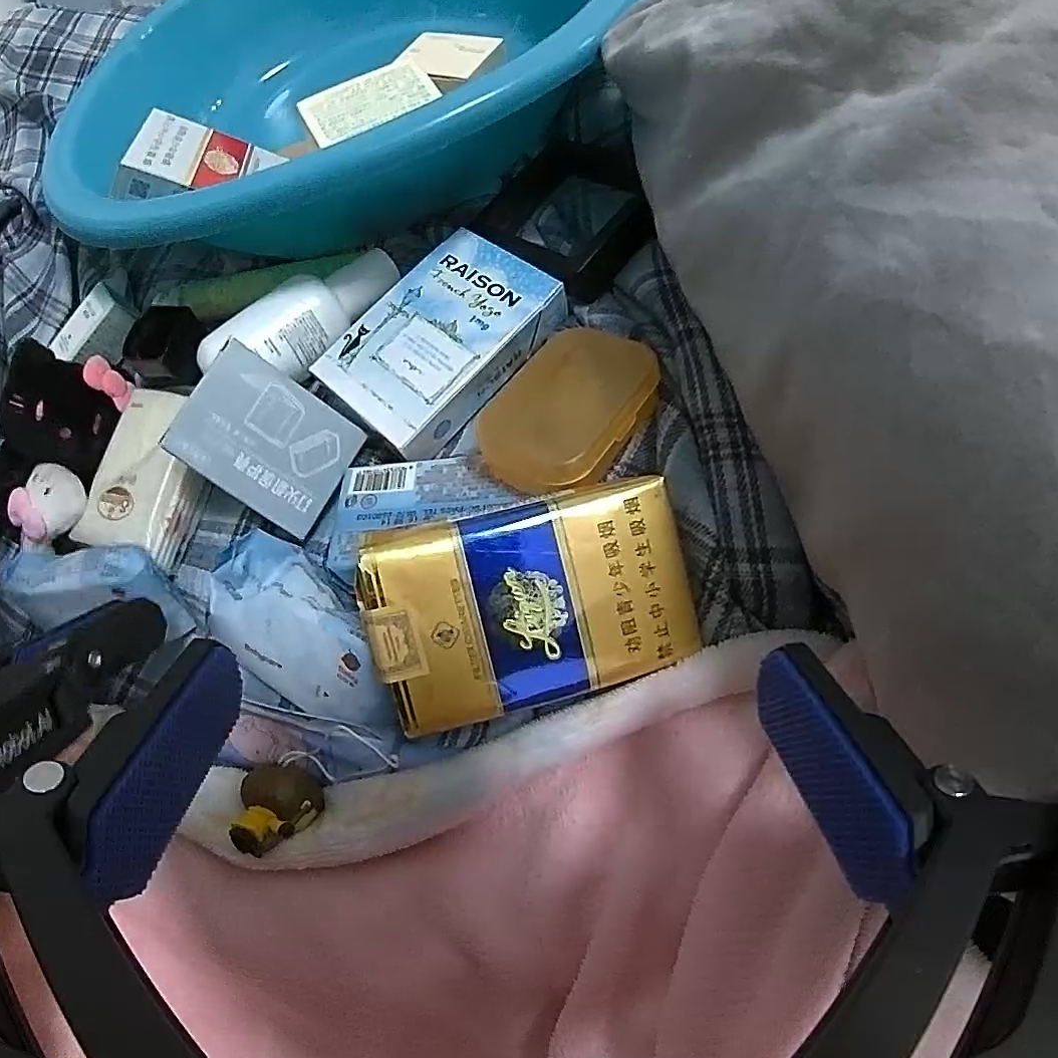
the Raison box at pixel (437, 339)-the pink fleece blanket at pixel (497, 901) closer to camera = The pink fleece blanket
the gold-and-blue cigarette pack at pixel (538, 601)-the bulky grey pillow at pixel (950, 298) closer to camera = The bulky grey pillow
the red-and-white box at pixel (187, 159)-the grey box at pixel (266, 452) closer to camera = The grey box
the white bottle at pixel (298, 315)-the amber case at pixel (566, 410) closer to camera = The amber case
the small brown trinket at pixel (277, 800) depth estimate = 0.165 m
